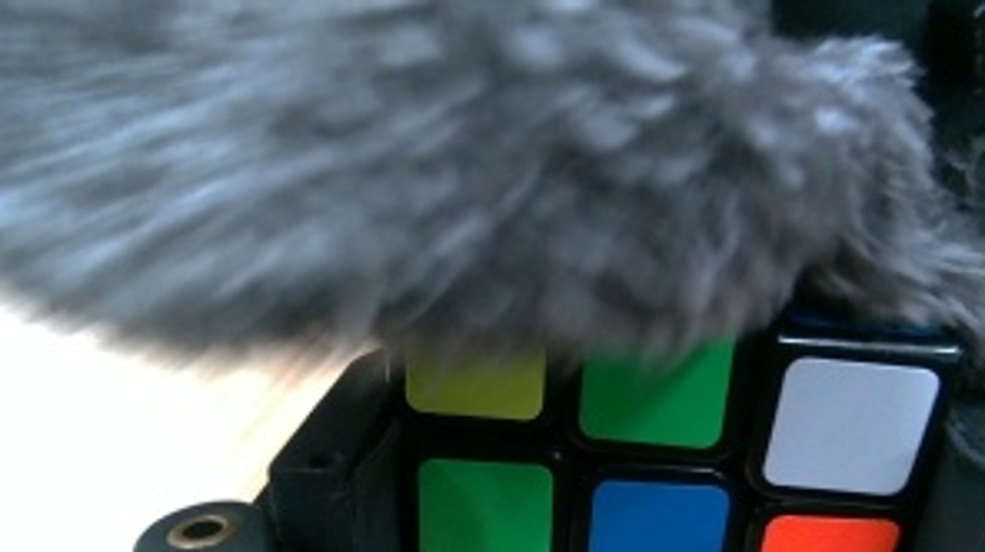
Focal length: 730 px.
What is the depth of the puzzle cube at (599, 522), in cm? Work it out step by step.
True size ≈ 5.8 cm
Opposite edges: (405, 528), (917, 514)
Apparent size = √((917 - 405)² + (528 - 514)²) = 512 px
Depth = focal length × true size / apparent size = 730 × 5.8 / 512 = 8.3 cm
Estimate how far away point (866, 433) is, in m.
0.08
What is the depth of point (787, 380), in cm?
7.4
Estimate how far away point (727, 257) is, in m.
0.08
